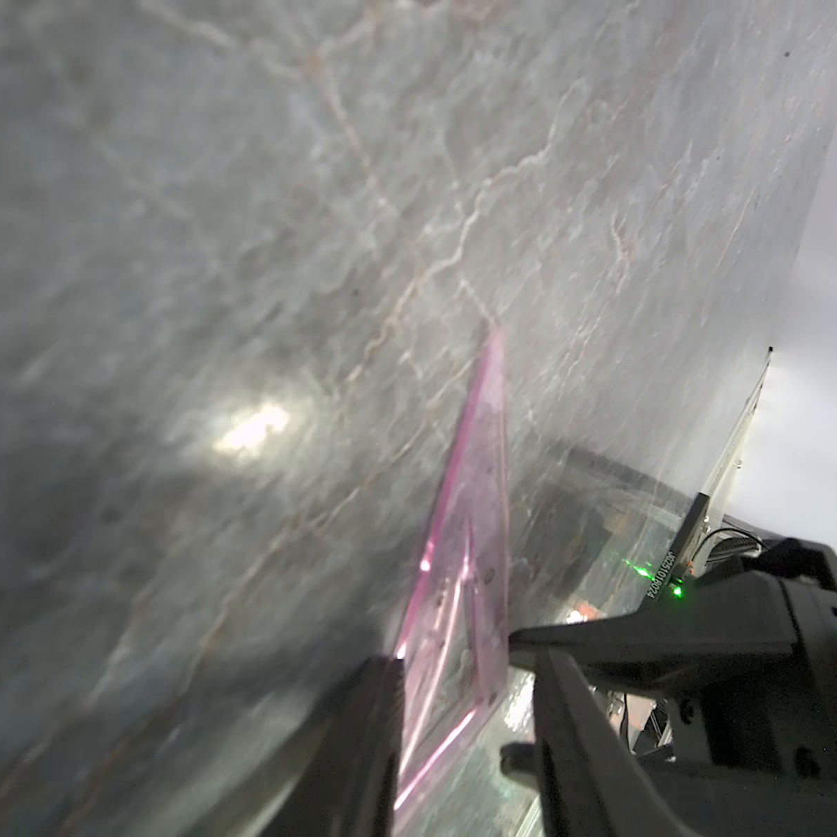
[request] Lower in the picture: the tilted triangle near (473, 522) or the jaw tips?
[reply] the jaw tips
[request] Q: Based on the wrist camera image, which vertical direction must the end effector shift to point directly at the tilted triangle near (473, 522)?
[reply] up
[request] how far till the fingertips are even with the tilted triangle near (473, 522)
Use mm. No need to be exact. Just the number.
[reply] 23
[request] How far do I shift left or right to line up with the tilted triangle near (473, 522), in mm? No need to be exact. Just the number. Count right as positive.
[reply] 3
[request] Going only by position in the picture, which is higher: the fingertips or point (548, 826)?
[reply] the fingertips
